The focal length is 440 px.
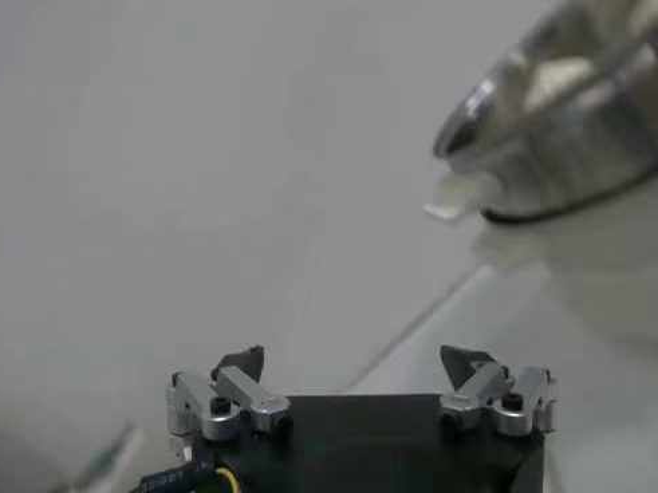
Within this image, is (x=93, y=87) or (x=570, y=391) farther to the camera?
(x=93, y=87)

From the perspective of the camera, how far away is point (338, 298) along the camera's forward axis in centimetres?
68.1

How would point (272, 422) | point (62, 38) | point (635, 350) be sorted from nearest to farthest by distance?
point (272, 422), point (635, 350), point (62, 38)

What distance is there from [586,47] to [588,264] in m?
0.26

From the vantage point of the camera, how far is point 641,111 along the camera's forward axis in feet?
0.74

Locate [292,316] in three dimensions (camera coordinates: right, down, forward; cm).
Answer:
(-5.6, 10.9, 68.3)

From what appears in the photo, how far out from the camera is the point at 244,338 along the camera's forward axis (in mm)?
686

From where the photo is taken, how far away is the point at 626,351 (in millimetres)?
352

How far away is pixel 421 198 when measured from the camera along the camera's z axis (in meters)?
0.66

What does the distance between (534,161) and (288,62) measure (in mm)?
439

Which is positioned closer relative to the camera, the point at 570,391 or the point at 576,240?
the point at 576,240

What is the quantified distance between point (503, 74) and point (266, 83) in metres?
0.32

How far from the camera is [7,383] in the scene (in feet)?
2.24

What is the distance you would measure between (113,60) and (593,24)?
1.928ft

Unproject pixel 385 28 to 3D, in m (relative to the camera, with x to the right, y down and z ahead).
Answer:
(0.078, -0.302, 0.611)

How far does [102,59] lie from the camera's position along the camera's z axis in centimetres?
60.7

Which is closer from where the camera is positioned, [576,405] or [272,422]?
[272,422]

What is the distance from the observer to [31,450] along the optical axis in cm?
70.4

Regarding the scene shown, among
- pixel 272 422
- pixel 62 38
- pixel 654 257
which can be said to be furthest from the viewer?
pixel 62 38

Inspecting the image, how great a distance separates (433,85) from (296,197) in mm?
253

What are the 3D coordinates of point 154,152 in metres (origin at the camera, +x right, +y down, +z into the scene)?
(-0.249, -0.135, 0.630)

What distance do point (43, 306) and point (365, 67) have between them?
0.59 meters

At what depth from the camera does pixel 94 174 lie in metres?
0.63
